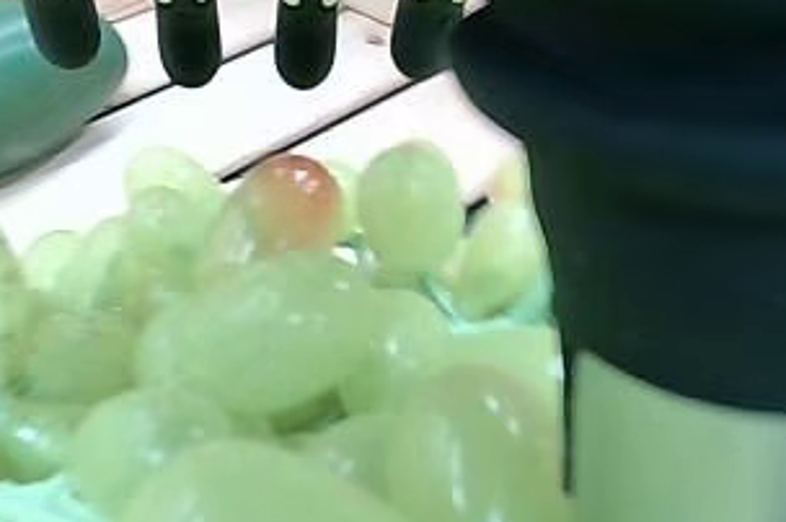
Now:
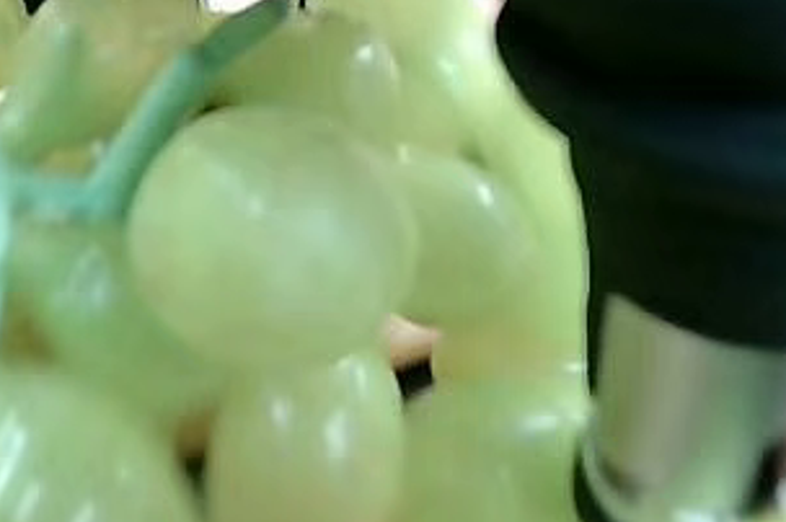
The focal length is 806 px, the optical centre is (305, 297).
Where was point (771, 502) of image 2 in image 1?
on the gripper
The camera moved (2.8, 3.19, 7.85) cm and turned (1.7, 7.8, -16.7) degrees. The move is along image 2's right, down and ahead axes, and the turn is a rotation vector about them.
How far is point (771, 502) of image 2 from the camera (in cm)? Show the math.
Same point in image 1: it moves with the camera, so can't triangulate
Depth by eye ≈ 7.6 cm
